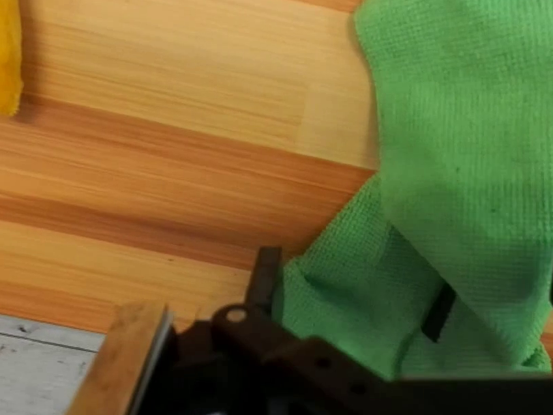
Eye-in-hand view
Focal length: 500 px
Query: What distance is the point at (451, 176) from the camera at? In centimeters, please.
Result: Approximately 17.6 centimeters.
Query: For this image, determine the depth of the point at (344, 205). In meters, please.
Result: Maybe 0.218 meters.
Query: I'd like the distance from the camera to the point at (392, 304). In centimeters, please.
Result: I'd estimate 21.7 centimeters.
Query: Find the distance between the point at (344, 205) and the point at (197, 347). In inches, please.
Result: I get 4.7 inches.
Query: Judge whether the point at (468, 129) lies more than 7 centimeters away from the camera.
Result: Yes.
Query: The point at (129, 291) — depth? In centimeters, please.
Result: The point at (129, 291) sits about 24.8 centimeters away.
